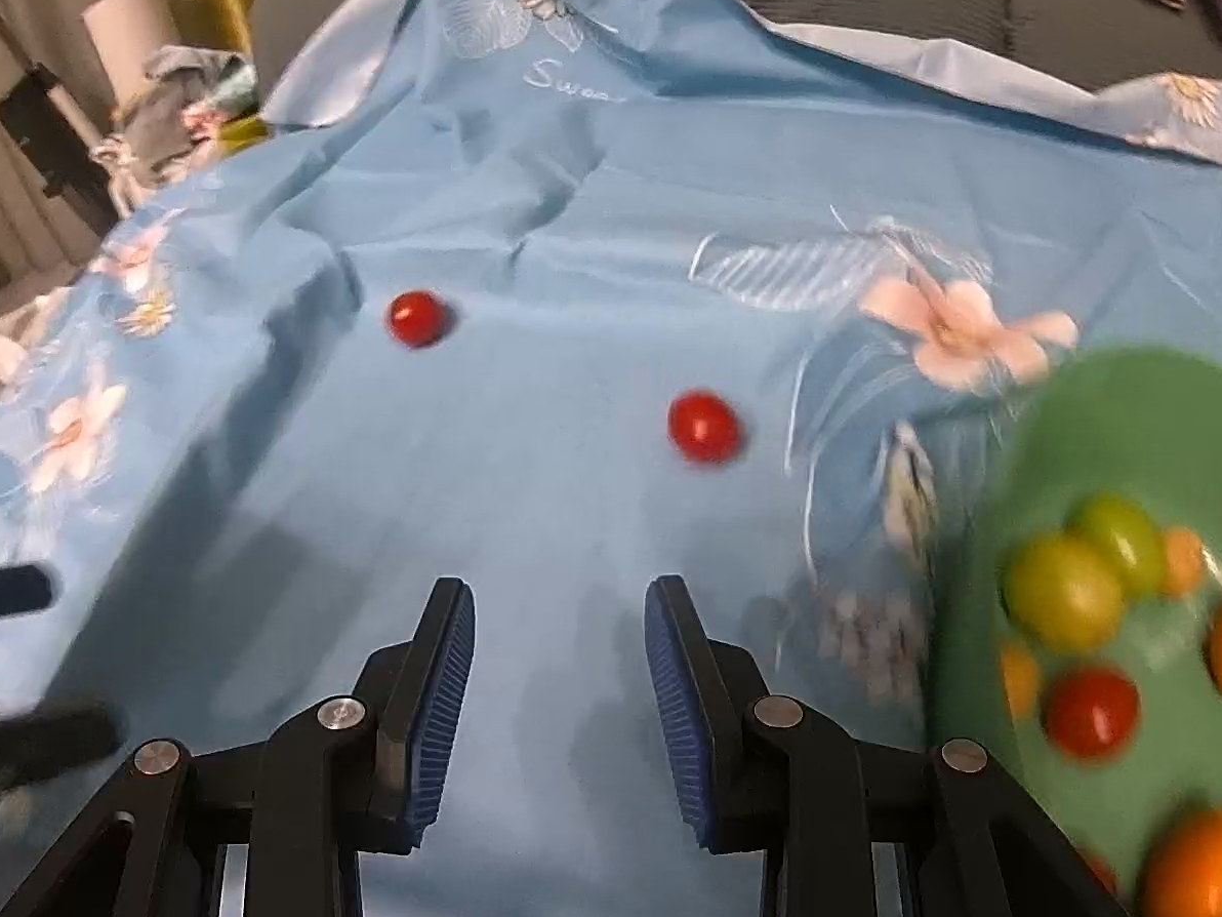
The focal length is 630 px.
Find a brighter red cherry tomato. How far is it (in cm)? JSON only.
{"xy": [701, 420], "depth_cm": 22.4}
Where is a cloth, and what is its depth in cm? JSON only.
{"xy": [645, 193], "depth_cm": 34.9}
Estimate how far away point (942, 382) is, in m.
0.19
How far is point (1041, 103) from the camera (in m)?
0.34
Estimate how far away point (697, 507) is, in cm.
22.2
